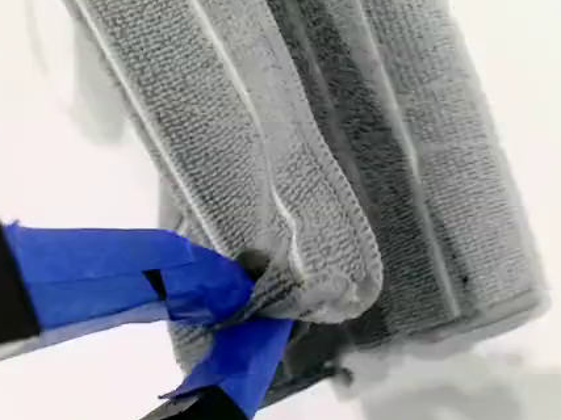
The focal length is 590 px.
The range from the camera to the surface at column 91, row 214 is 27.1 cm.
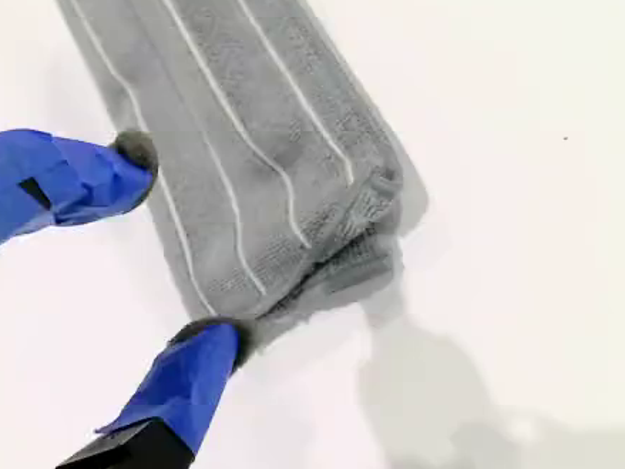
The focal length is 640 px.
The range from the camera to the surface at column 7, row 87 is 29.2 cm.
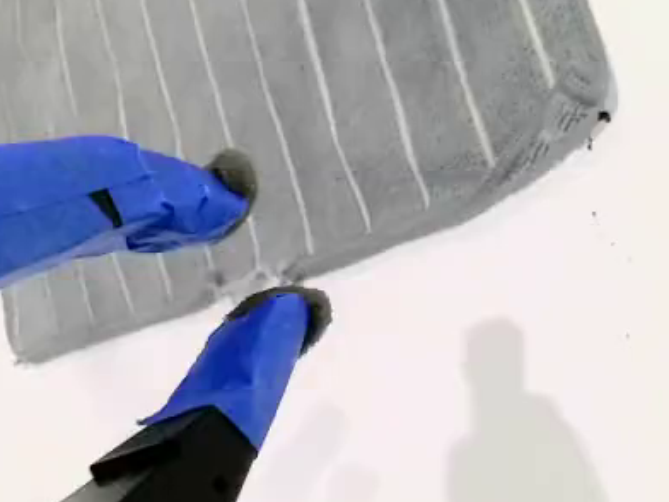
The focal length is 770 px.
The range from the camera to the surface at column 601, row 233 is 21.8 cm.
